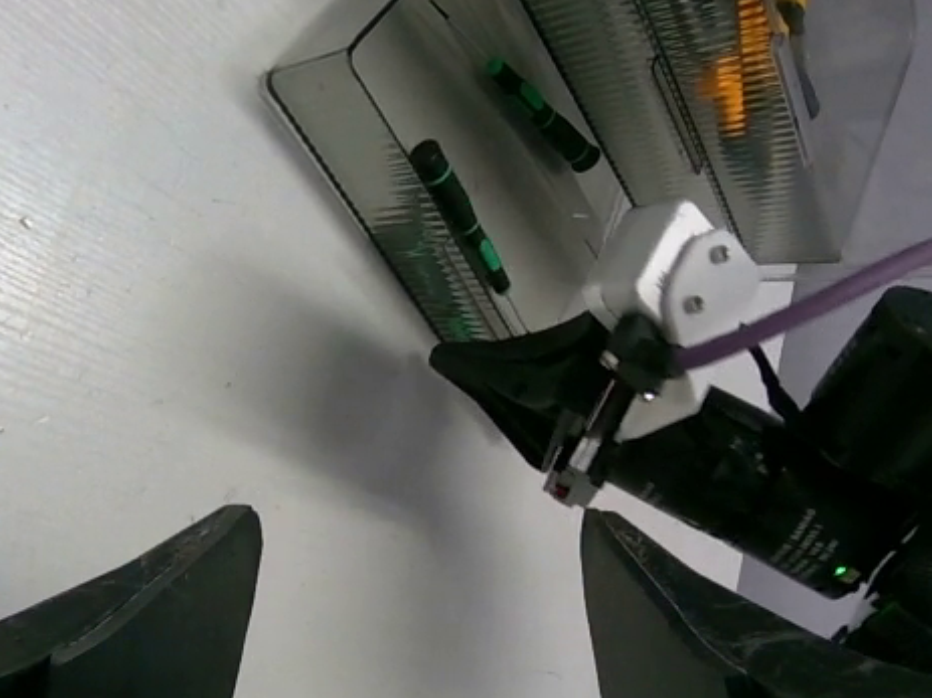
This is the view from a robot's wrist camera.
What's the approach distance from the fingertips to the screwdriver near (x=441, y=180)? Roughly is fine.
approx. 20 centimeters
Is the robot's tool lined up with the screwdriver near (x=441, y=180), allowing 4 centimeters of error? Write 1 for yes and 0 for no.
0
